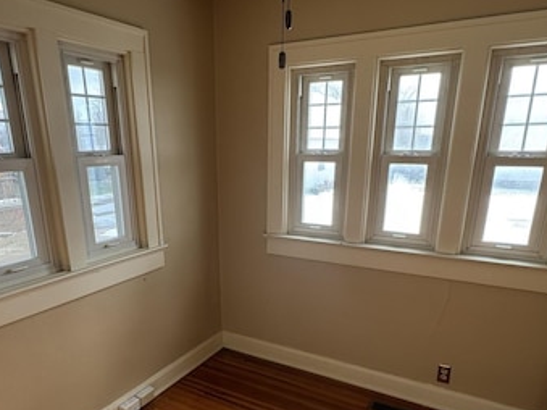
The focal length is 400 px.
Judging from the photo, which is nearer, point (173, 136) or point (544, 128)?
point (544, 128)

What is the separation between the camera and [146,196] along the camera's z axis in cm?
242

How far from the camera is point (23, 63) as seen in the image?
71.6 inches

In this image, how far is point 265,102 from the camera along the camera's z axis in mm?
2799

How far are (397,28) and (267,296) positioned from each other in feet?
6.10

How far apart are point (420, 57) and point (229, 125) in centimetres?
125

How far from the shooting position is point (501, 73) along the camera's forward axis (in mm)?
2262

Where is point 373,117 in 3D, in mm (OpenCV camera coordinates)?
(572, -482, 2513)

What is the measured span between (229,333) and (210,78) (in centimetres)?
193

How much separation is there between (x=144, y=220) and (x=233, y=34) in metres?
1.38

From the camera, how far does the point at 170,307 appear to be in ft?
8.72

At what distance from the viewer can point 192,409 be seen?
236 centimetres

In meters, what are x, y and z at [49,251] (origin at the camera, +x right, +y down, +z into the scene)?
(-1.13, 0.24, 1.92)

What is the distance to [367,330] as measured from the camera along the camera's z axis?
8.62ft

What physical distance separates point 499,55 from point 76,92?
2144 millimetres

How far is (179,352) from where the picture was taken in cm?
275

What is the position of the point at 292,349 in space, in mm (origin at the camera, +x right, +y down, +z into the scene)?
(139, 1109, 2903)

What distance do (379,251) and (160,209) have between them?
1402mm

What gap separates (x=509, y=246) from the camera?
2.31 metres

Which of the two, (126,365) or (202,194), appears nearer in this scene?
(126,365)
